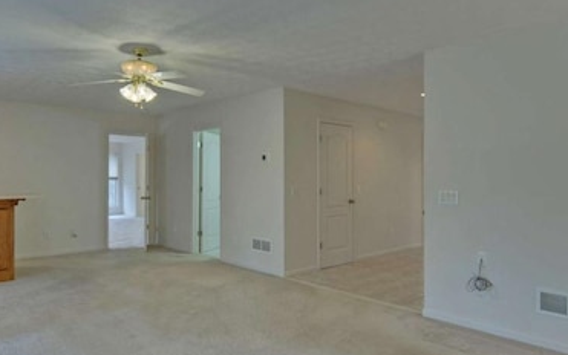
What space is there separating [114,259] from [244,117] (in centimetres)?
290

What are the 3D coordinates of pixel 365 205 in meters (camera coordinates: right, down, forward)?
(1.23, 0.47, 6.86)

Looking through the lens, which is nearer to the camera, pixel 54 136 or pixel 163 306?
pixel 163 306

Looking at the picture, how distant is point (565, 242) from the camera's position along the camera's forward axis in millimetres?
3360

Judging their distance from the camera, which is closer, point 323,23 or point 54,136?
point 323,23

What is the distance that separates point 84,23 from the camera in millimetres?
3221

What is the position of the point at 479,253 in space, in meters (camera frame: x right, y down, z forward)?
(1.62, 0.65, 3.75)

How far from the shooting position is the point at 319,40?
12.4 feet

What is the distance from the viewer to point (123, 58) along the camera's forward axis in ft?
13.5

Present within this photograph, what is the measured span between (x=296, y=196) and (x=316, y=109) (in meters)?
1.24

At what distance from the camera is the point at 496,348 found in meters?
3.29

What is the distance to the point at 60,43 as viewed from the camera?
11.9 ft

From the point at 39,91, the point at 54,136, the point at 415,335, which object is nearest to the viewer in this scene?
the point at 415,335

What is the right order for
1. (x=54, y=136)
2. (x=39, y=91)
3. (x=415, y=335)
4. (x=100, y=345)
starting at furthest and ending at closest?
(x=54, y=136)
(x=39, y=91)
(x=415, y=335)
(x=100, y=345)

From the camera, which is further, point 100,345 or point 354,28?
point 354,28

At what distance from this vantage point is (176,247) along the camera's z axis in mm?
7265

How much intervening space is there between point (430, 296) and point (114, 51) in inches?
143

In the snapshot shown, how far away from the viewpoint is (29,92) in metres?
5.55

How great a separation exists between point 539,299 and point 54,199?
6.43 metres

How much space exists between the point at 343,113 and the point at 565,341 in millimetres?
3988

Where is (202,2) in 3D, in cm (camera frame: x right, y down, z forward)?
(-55, -115, 293)

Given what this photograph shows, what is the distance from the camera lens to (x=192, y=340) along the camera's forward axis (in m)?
3.12

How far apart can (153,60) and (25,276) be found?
3158 millimetres
